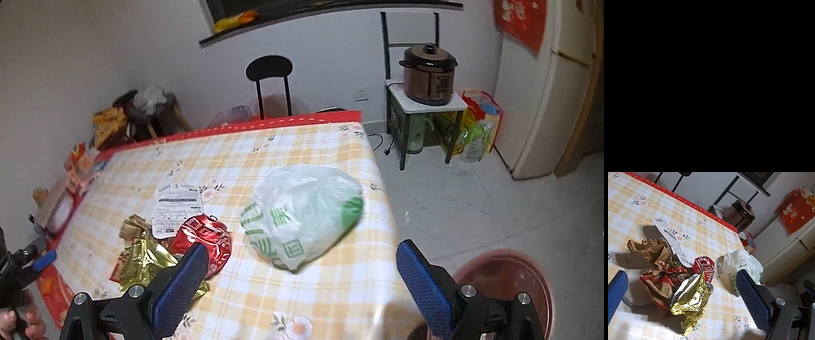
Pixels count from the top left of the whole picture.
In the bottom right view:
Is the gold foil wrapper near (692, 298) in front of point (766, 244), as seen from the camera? yes
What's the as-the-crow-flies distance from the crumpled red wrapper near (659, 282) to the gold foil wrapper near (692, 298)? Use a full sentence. distance from the crumpled red wrapper near (659, 282) to the gold foil wrapper near (692, 298) is roughly 6.7 centimetres
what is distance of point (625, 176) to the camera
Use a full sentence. Seen from the camera, point (625, 176) lies at a depth of 43.9 centimetres.
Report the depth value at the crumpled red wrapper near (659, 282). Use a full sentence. Measured from the camera, the crumpled red wrapper near (659, 282) is 24.6 centimetres away.
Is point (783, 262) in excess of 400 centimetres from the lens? no
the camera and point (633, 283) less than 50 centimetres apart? yes
